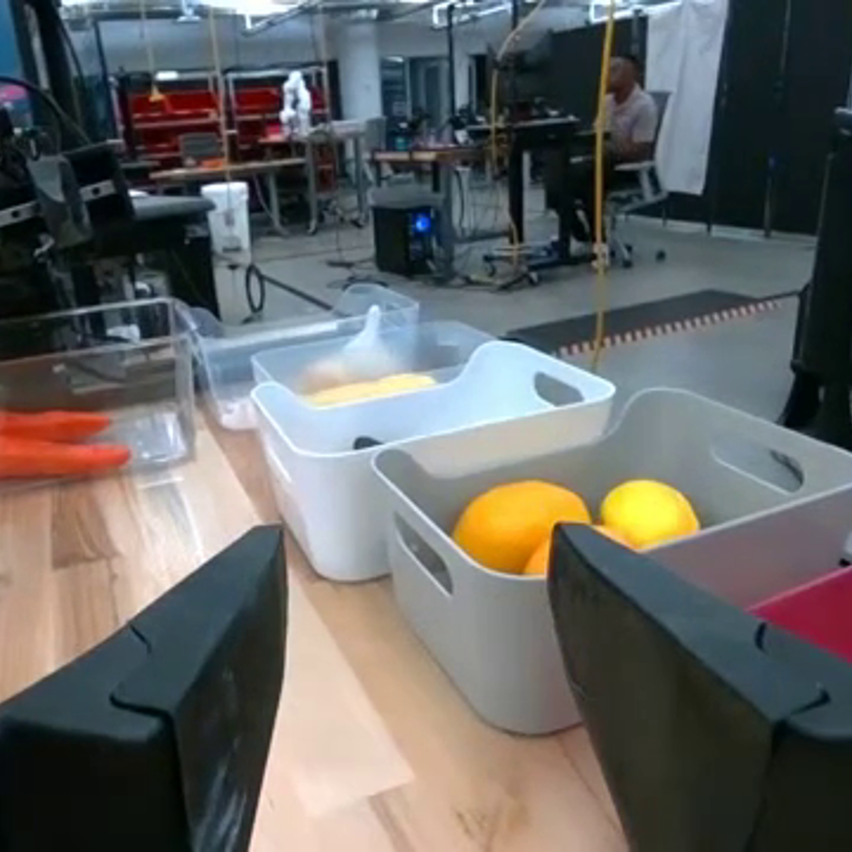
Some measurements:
Which direction, left or right, aligns the end effector with the white basket seen at 685,441?
right
find the forward offset of the white basket seen at 685,441 from the fingertips along the approach axis
Give it in inches. Roughly is fine.
12 in
